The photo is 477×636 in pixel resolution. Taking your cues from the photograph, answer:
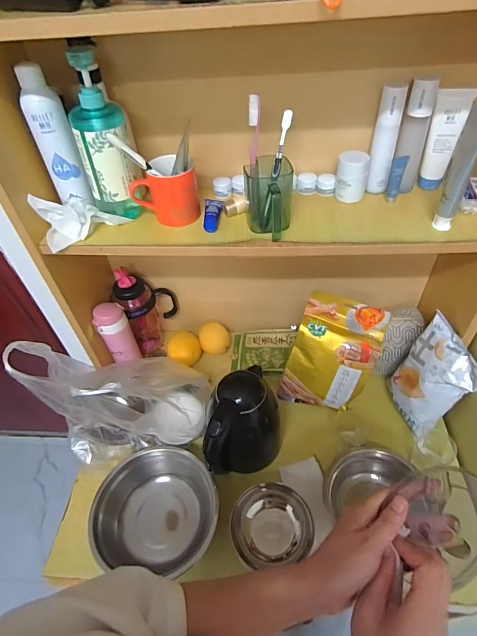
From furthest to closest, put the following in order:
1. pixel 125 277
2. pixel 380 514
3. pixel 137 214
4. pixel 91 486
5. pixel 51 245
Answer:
pixel 125 277 > pixel 91 486 > pixel 137 214 > pixel 51 245 > pixel 380 514

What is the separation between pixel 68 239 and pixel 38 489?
1484mm

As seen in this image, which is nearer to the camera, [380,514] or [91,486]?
[380,514]

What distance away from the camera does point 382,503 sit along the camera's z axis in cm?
37.5

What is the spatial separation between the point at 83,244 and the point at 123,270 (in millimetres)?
223

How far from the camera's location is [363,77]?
0.600 meters

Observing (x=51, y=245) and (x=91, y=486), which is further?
(x=91, y=486)

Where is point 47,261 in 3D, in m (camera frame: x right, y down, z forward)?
(-0.345, -0.102, 0.667)

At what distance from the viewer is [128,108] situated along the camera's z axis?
2.173 feet

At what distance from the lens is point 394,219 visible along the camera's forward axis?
65.4 cm

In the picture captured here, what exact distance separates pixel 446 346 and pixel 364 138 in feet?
1.346

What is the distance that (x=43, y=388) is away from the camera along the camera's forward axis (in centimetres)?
61.8

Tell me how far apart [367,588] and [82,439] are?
0.591 metres

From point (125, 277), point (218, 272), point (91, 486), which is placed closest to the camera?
point (91, 486)

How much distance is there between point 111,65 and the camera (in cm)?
60.7

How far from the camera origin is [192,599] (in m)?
0.363

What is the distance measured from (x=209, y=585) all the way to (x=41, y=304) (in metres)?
0.960

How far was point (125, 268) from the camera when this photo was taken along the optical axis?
89.7 centimetres

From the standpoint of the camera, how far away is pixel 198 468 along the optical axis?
72.5 cm

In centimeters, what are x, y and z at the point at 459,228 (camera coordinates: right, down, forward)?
(37.1, -15.0, 62.1)

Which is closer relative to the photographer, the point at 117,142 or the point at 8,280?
the point at 117,142

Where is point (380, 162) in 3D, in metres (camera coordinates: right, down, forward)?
(0.250, -0.273, 0.650)

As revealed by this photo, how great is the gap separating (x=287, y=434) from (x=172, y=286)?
468 mm
